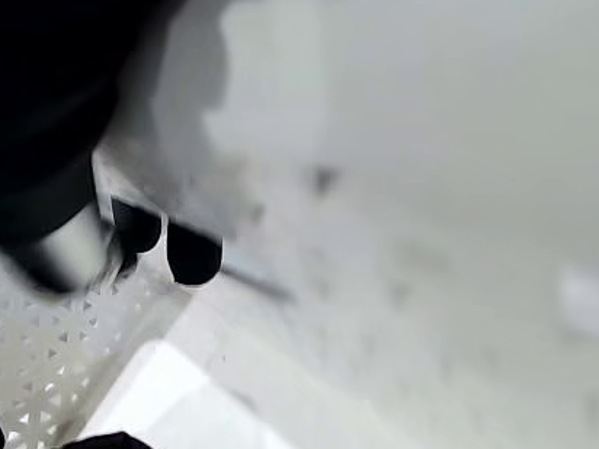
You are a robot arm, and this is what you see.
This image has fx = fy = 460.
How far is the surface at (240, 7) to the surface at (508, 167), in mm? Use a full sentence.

The straight-line distance between the surface at (240, 7) and the surface at (508, 167) is 41 mm.

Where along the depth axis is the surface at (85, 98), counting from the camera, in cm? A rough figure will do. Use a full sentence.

Looking through the camera, the surface at (85, 98) is about 6 cm away.

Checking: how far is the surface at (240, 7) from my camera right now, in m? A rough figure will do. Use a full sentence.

The estimated depth of the surface at (240, 7) from the camera is 0.06 m.

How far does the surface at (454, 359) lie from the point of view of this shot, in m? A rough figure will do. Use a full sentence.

The camera is separated from the surface at (454, 359) by 0.12 m.

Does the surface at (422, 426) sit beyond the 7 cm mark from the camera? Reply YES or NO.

YES

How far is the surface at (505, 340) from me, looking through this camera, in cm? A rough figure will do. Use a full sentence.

The range from the camera to the surface at (505, 340) is 10 cm.

